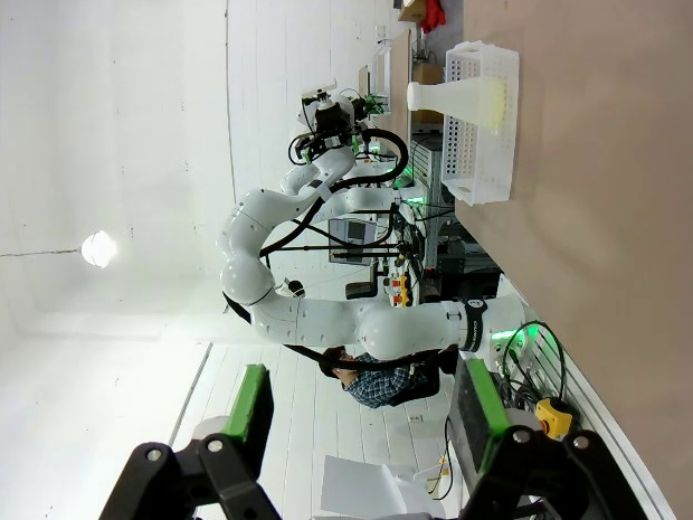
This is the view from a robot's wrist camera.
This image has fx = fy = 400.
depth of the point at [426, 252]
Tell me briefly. Around 6.7 ft.
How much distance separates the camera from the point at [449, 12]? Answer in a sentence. Its depth is about 10.5 ft.
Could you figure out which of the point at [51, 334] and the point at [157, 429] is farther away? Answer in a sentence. It's the point at [51, 334].
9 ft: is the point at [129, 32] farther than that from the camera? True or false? True.
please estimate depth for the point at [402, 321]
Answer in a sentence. It's about 2.8 ft away.
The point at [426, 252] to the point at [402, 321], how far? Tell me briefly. 4.0 ft or so.
